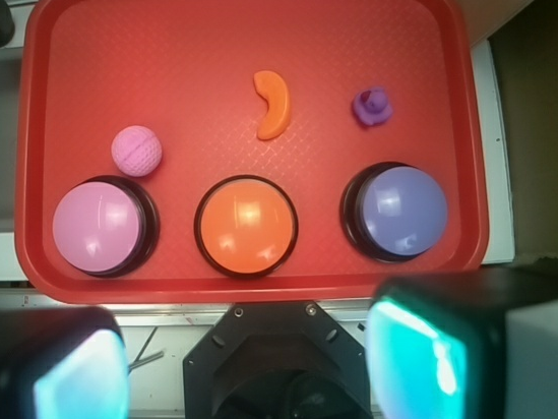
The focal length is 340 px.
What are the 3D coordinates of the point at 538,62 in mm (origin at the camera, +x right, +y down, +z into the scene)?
(260, -146, 325)

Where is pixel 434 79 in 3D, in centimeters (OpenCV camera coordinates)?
(15.8, -13.1, 34.3)

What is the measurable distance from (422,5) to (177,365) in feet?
1.433

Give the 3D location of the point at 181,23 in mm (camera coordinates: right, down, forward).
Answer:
(-97, -187, 323)

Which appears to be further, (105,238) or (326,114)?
(326,114)

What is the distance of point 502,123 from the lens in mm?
379

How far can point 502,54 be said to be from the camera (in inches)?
14.39

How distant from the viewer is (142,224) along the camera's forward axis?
271mm

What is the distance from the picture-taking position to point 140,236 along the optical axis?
10.60 inches

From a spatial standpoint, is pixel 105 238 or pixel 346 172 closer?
pixel 105 238

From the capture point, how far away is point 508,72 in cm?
36.2

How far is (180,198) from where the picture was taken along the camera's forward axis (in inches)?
12.12

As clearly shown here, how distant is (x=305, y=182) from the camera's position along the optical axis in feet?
1.055

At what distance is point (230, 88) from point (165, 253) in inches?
6.67

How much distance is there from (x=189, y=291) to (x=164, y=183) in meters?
0.102

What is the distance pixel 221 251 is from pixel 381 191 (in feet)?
0.473

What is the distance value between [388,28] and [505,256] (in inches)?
10.93

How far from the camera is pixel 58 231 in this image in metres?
0.253

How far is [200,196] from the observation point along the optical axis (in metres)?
0.310

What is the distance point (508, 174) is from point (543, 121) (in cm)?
7.0

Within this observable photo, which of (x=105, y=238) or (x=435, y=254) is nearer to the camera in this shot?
(x=105, y=238)
